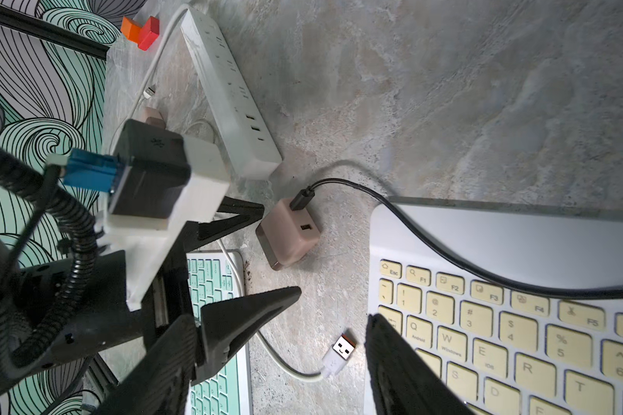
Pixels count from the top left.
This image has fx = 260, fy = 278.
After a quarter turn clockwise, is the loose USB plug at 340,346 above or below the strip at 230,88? below
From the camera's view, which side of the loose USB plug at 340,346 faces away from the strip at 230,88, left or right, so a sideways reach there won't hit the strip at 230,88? right
